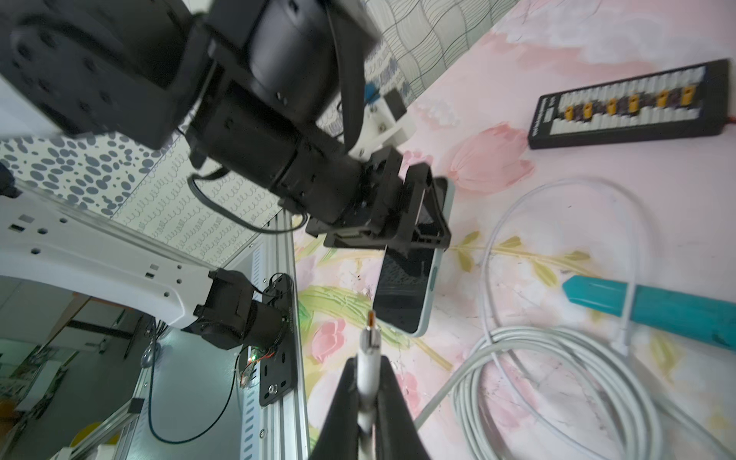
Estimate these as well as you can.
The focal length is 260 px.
The surface at <360, 33> appears at a camera distance of twelve centimetres.
The surface at <315, 202> appears at a camera distance of nineteen centimetres.
The phone at <409, 291> appears at a camera distance of twenty-five centimetres.
